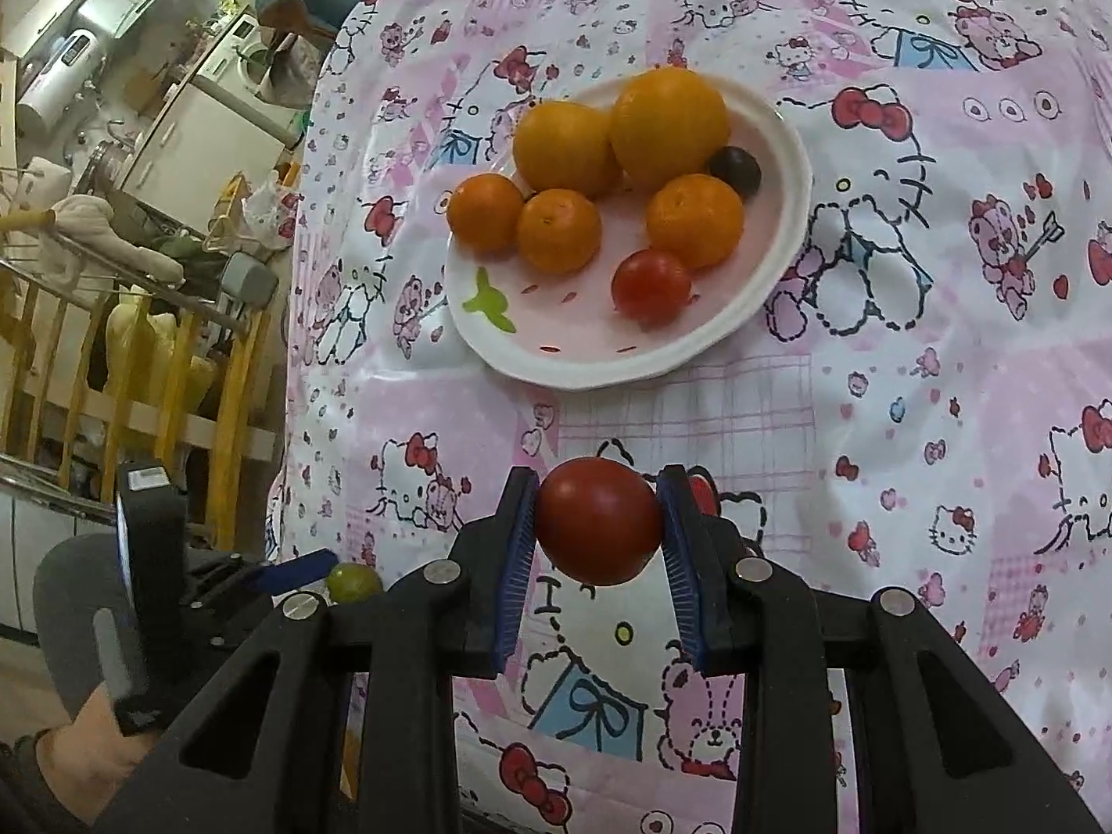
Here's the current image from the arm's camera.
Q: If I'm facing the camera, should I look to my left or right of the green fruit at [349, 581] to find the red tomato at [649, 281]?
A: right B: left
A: B
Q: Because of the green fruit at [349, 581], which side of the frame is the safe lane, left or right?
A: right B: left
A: A
